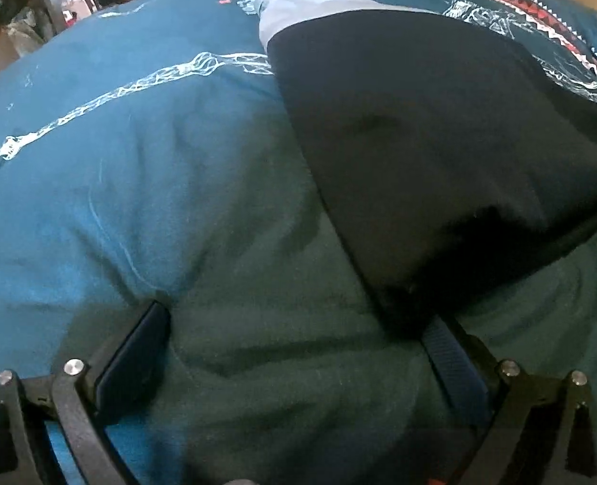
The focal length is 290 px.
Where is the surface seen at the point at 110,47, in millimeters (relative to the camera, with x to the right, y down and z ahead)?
(-255, -264, 271)

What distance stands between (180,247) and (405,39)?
0.552 feet

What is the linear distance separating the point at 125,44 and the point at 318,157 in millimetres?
354

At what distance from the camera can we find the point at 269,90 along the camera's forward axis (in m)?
0.164

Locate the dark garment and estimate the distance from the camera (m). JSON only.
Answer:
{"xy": [437, 151], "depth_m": 0.086}

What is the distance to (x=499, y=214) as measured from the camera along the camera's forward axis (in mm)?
68

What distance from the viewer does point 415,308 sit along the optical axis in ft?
0.279

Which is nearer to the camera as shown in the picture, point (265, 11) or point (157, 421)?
point (157, 421)

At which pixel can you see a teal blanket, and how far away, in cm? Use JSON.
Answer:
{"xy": [104, 208], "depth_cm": 11.7}

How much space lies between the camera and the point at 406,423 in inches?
2.81

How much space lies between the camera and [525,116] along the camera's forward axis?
94 millimetres

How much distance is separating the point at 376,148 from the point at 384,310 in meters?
0.057

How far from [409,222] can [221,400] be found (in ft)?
0.258

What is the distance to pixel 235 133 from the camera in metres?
0.141

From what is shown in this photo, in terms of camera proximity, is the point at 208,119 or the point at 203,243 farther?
the point at 208,119

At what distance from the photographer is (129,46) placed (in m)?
0.257

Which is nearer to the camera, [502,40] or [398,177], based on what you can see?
[398,177]

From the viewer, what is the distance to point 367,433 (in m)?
0.074

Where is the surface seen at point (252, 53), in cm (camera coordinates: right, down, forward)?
(-3.7, -15.5, 20.3)
